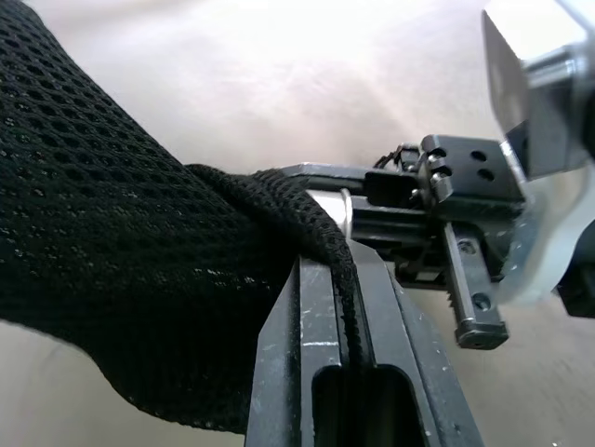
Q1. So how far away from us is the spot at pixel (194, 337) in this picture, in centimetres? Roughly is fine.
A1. About 8 centimetres

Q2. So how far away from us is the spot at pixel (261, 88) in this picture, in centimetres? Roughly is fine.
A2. About 20 centimetres

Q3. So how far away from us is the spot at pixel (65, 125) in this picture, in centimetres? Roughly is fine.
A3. About 9 centimetres

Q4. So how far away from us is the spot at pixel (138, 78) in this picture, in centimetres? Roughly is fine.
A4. About 18 centimetres

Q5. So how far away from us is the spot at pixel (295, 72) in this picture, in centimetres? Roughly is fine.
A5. About 21 centimetres

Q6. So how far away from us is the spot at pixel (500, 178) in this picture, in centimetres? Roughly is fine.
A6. About 12 centimetres

